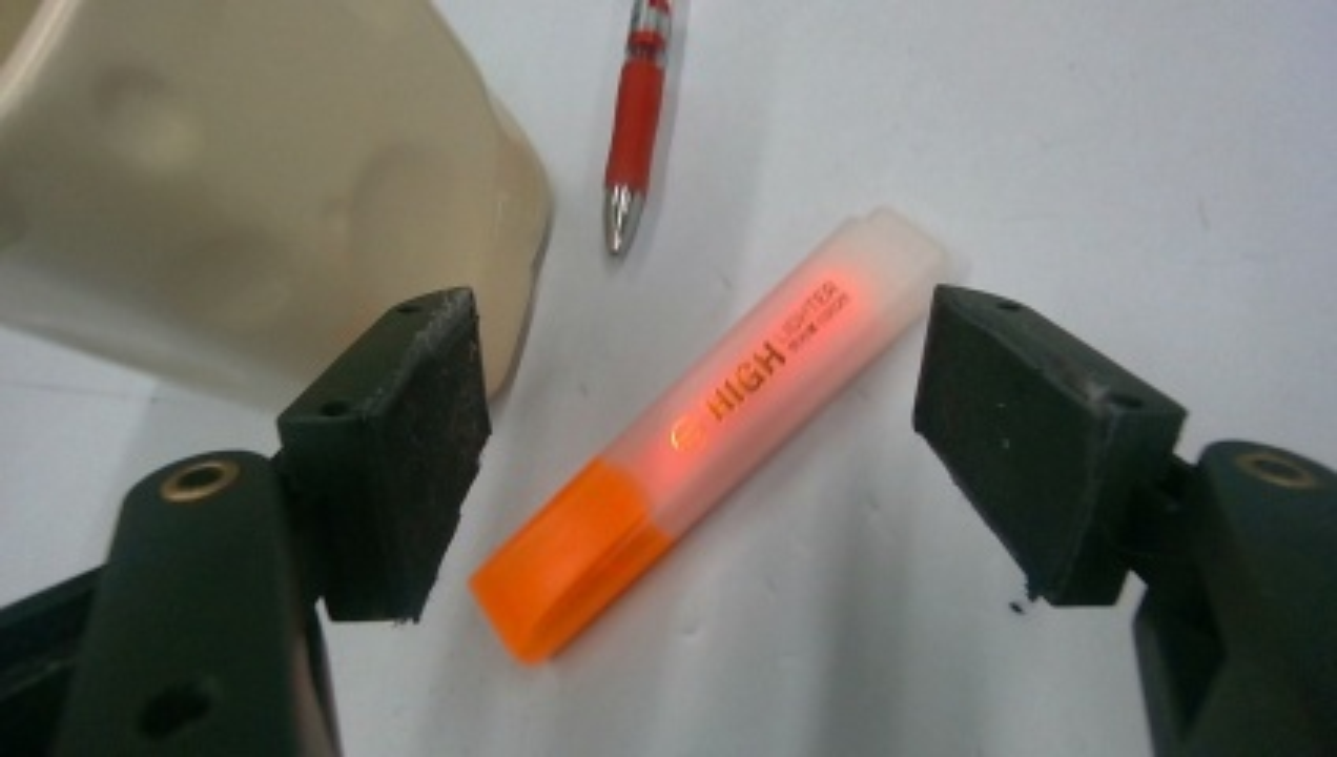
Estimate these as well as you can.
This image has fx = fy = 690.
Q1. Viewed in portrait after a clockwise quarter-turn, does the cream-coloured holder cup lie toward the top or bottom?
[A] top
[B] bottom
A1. A

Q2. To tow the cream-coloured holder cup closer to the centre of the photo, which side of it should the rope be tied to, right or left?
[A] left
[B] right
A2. B

